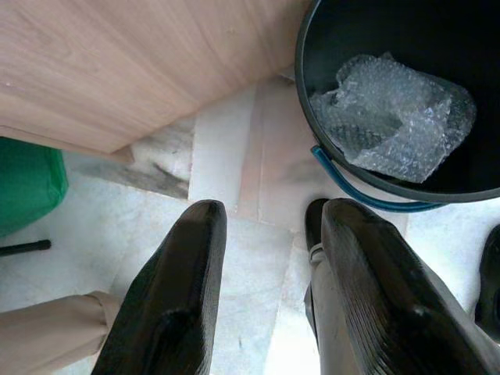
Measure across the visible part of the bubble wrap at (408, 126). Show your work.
Actual size ≈ 19.1 cm
Edge pixels: (330, 90), (455, 148)
Size in pixels = √((455 − 330)² + (148 − 90)²) = 138 px
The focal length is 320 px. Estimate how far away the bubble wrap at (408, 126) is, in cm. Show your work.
Distance from the camera = focal length × actual size ÷ size in pixels = 320 × 19.1 ÷ 138 = 44.3 cm
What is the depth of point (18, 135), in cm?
42.9
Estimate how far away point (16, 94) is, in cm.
35.2
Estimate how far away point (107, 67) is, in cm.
36.2
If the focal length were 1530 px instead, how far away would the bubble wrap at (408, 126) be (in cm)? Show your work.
Distance from the camera = focal length × actual size ÷ size in pixels = 1530 × 19.1 ÷ 138 = 211.8 cm
